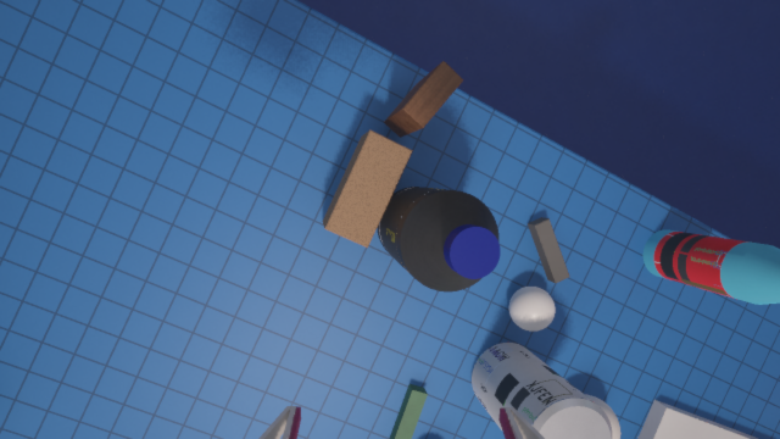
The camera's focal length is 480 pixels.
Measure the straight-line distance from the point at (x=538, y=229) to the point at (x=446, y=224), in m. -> 0.17 metres
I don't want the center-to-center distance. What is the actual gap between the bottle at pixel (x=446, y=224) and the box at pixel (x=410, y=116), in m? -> 0.04 metres
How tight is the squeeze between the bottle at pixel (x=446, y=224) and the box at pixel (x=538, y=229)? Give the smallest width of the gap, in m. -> 0.07 metres
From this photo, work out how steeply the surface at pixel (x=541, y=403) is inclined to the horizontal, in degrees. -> 89 deg
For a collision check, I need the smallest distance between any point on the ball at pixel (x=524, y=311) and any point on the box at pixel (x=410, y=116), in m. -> 0.17 metres
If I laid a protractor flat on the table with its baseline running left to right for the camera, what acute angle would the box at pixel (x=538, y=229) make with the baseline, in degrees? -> 68 deg
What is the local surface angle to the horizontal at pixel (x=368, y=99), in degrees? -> 0 deg
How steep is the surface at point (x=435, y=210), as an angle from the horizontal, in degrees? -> 56 deg
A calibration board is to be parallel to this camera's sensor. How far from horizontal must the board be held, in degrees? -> 11 deg
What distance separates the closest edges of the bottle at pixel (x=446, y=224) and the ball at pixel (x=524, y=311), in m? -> 0.07 metres
